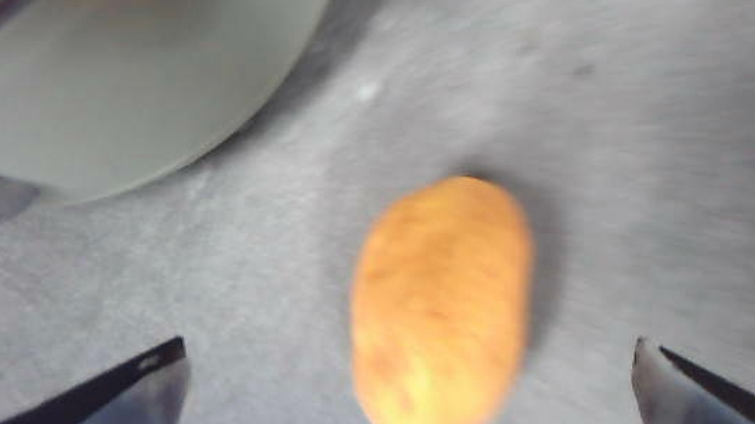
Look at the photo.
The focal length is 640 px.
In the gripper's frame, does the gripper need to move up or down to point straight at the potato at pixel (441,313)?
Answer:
down
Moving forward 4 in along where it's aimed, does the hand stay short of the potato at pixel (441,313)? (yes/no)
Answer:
no
